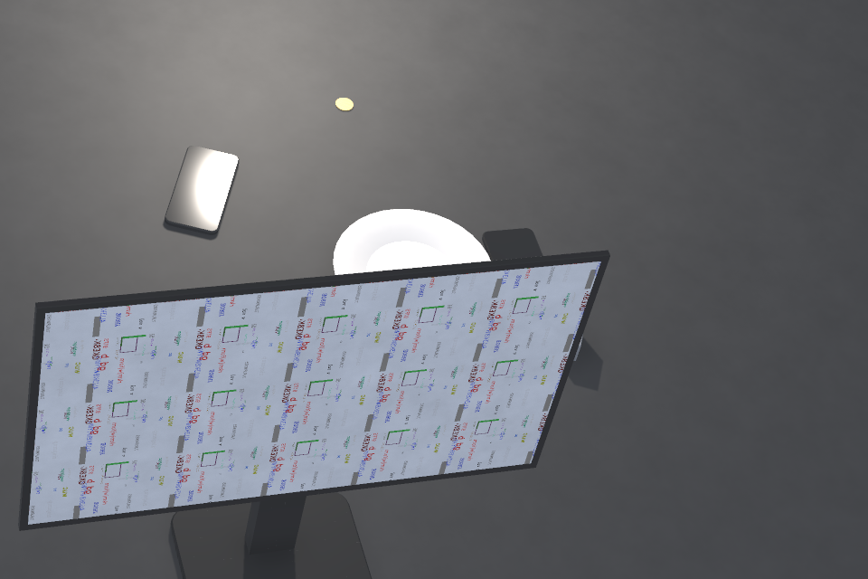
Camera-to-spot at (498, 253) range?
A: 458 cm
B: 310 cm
B

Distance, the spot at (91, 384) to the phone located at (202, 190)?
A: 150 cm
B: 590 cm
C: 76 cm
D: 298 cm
C

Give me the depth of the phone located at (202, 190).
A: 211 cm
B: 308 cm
B

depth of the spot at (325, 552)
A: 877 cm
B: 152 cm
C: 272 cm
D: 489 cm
C

